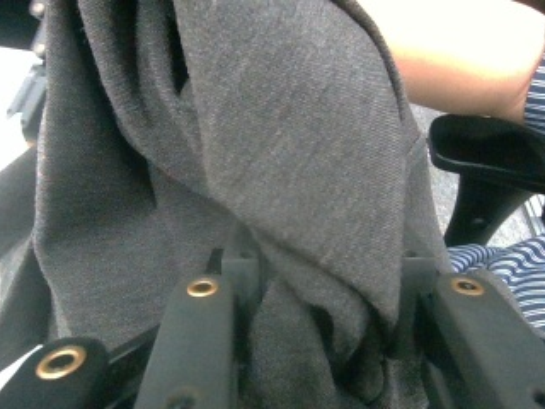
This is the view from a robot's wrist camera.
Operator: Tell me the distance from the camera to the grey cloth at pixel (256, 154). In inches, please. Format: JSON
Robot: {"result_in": 3.1}
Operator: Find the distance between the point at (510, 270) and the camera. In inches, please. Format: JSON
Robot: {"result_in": 13.5}
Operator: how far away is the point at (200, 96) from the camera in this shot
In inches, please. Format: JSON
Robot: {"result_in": 3.1}
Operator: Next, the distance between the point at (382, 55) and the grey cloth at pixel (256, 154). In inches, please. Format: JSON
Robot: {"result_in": 1.5}
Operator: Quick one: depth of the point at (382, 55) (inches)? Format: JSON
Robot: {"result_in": 3.4}
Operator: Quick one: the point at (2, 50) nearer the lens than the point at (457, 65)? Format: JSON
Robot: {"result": false}
